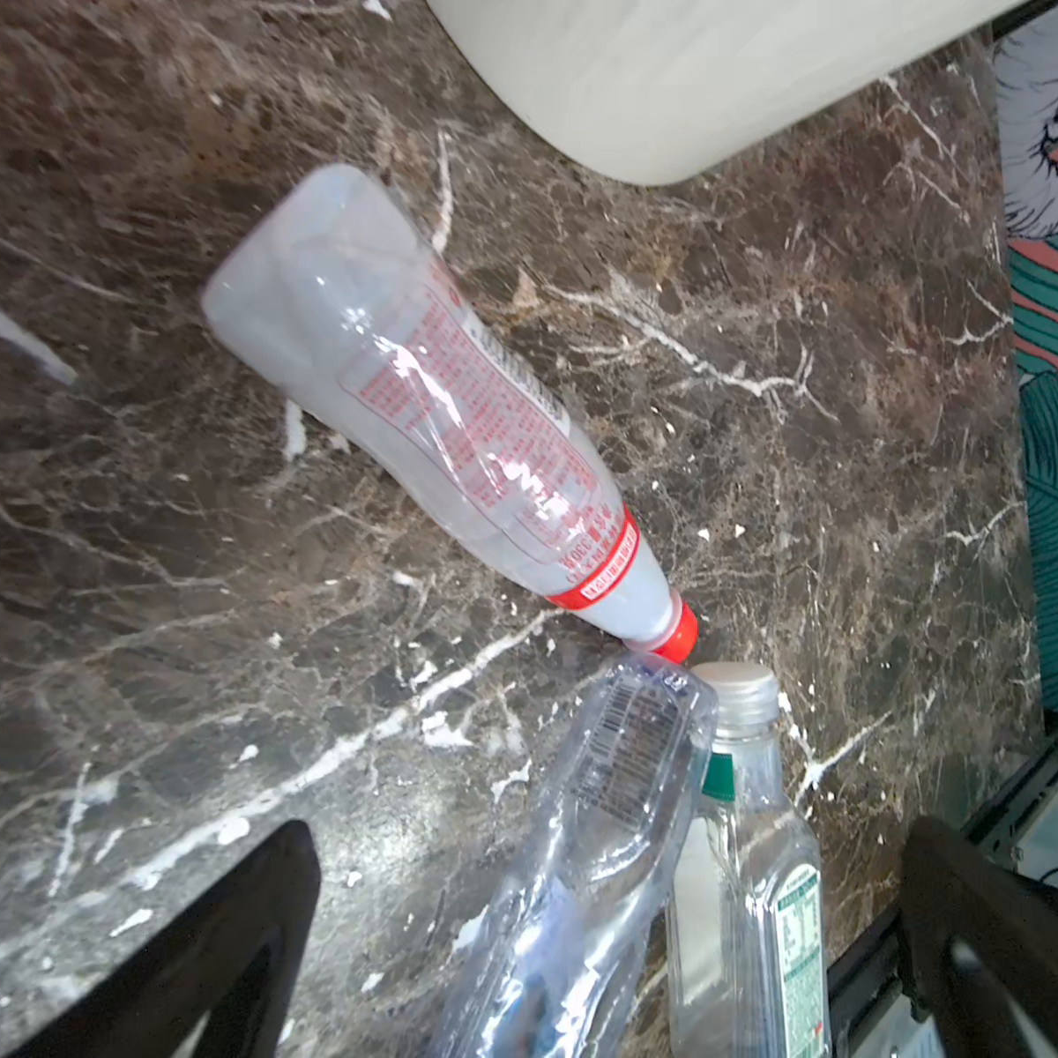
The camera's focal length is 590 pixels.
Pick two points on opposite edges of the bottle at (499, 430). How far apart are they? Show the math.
Actual span ~ 15.7 cm
Endpoints: (256, 226), (659, 565)
Span in pixels = sqrt((659 - 256)**2 + (565 - 226)**2) = 527 px
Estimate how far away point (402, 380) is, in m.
0.15
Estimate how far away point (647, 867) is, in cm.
20.3
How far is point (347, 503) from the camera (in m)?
0.20
